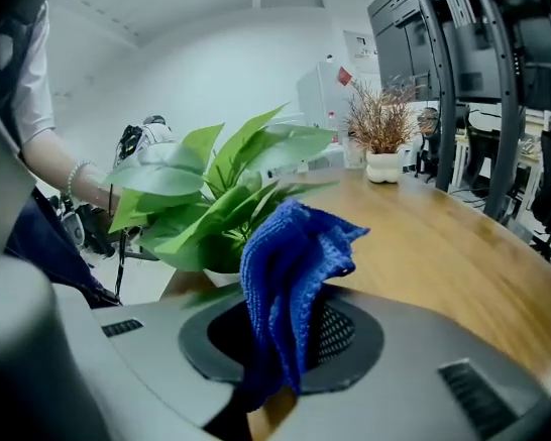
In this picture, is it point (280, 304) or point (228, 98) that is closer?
point (280, 304)

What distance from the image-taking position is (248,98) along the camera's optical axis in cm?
151.4

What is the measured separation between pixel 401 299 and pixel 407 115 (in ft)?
1.221

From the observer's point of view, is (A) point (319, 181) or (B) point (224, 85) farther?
(B) point (224, 85)

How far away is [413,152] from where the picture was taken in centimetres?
176.4

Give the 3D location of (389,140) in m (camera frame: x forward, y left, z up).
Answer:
(0.286, -0.280, 0.195)

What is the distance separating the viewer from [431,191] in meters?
0.260

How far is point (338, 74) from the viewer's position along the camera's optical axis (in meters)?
0.998

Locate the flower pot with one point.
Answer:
(223, 277)

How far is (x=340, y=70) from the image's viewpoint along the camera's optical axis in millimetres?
978

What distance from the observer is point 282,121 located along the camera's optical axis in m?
0.890

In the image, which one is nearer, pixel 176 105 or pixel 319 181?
pixel 319 181

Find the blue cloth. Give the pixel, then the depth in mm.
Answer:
[286, 272], 87 mm

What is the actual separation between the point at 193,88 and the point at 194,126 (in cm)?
50.9

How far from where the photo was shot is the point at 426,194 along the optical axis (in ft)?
0.839

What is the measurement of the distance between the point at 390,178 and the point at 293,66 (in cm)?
199.8

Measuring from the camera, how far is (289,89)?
1.458 metres

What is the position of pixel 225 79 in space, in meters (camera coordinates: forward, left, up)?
(1.382, 0.655, 1.697)

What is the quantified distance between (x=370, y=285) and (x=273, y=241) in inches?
5.89
